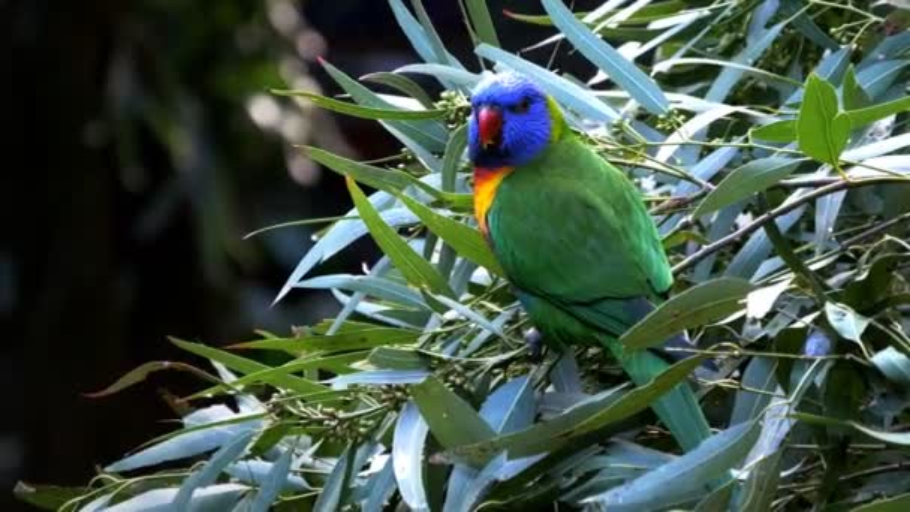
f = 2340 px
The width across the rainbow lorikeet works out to 10 centimetres.
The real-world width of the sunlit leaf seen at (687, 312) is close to 2 centimetres.
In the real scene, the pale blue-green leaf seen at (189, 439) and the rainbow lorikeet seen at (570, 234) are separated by 27 centimetres, point to point.
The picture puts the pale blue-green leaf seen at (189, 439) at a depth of 147 centimetres.
